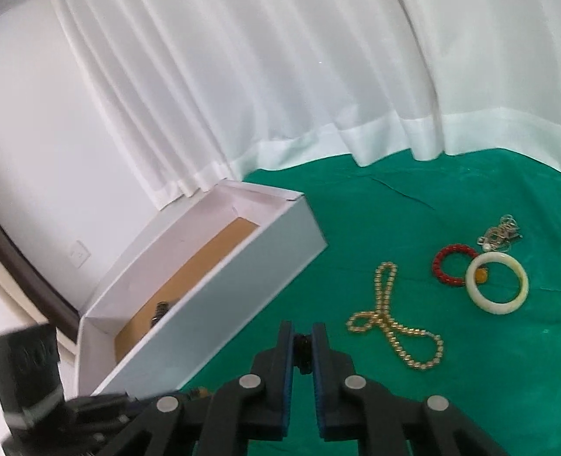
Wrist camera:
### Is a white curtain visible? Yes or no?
yes

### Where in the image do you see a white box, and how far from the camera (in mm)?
<235, 287>, 341 mm

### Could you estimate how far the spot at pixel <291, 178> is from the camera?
671 mm

